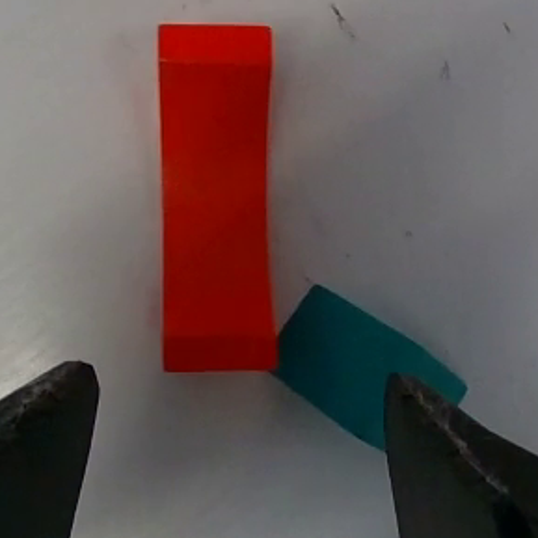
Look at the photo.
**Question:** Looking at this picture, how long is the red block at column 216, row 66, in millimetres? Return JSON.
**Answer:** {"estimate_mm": 78}

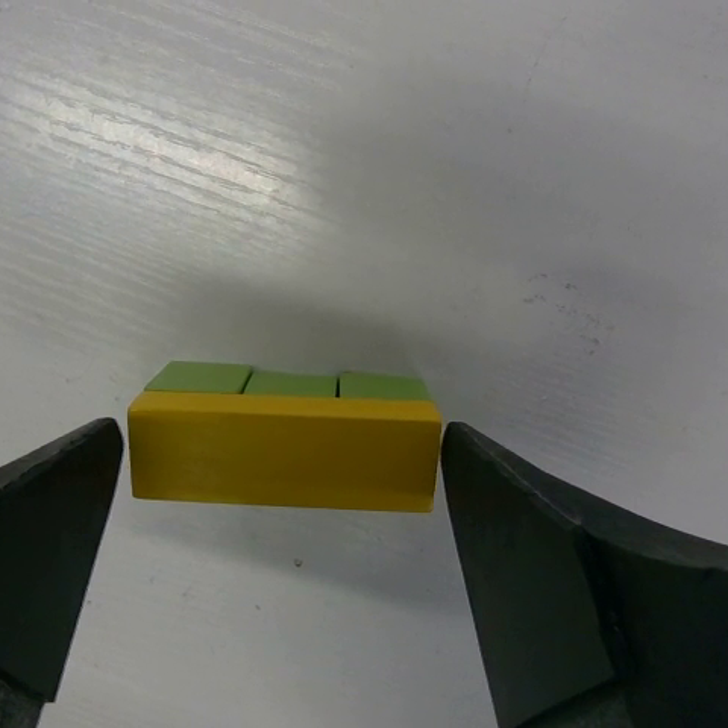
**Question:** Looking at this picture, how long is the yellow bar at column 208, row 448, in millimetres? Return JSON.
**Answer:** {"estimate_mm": 75}

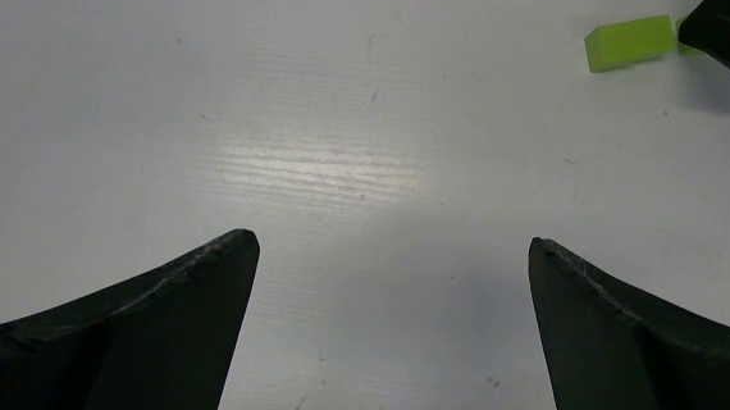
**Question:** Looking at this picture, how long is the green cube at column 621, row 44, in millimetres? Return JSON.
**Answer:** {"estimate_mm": 57}

